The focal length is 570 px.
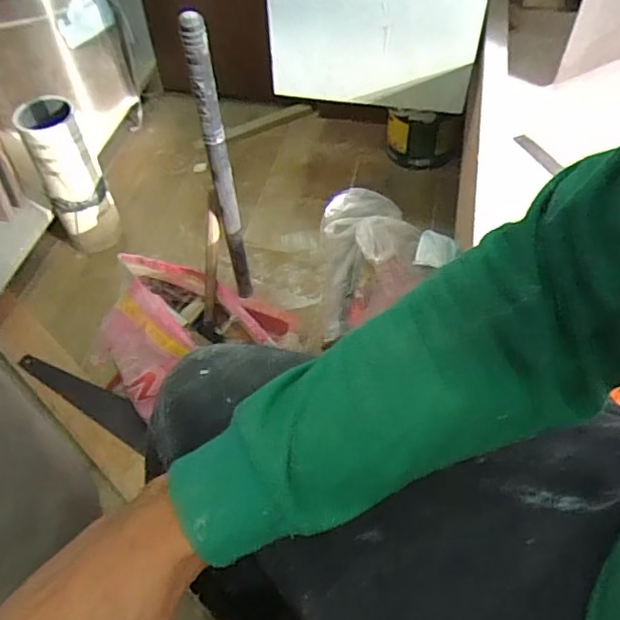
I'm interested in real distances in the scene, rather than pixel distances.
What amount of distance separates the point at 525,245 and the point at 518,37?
93.7 cm

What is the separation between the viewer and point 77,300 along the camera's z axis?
3.955 feet

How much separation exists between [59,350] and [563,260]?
3.501 feet

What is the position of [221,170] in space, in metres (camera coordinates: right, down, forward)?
(-0.131, -0.206, 0.838)

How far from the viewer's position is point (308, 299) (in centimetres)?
116.4

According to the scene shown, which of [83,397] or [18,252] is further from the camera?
[18,252]

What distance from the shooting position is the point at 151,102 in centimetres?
159.7

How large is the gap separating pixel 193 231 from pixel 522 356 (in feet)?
3.635

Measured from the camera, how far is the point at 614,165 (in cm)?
26.4

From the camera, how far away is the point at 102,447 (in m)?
0.972

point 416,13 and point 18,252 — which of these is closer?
point 416,13

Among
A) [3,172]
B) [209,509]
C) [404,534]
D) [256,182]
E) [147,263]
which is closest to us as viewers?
[209,509]

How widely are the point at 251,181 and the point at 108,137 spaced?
1.472 ft

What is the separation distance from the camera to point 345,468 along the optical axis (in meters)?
0.296

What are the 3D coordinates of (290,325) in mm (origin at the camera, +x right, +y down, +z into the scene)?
(-37, 29, 1058)

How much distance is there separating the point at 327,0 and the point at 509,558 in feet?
2.903

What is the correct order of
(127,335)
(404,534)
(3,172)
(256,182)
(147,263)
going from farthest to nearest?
(256,182), (3,172), (147,263), (127,335), (404,534)

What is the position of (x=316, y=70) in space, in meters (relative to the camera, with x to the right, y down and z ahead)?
(0.011, -0.421, 1.002)

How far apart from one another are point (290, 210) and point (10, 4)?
72.6 centimetres

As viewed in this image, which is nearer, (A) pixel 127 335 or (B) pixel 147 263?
(A) pixel 127 335

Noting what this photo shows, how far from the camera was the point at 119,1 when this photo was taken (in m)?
1.331

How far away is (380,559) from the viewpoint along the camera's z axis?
355 mm

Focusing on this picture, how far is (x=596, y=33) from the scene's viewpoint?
3.051 ft
